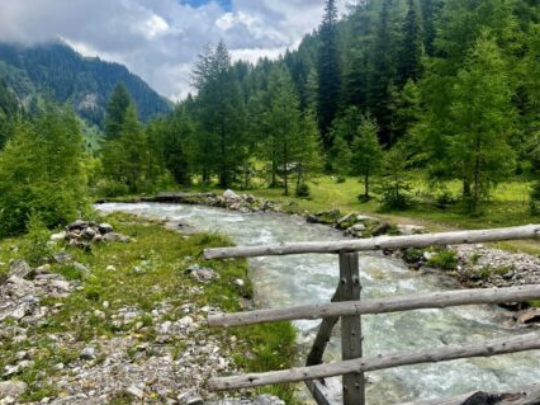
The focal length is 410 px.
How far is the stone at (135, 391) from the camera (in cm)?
667.2
